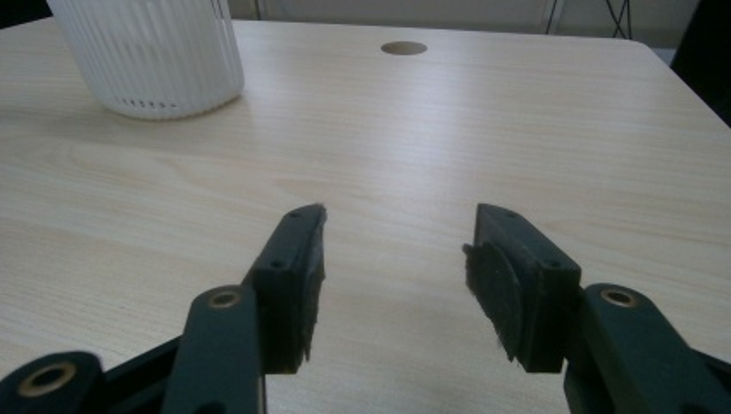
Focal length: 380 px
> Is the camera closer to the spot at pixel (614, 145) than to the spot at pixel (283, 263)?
no
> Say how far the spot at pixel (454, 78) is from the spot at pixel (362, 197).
0.181 metres
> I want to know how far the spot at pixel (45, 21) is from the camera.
0.509 metres
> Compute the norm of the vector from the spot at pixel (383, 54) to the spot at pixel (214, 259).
0.286 metres
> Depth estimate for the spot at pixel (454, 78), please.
0.326 metres
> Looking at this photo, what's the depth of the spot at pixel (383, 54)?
0.378 metres
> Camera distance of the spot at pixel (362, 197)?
0.203 metres
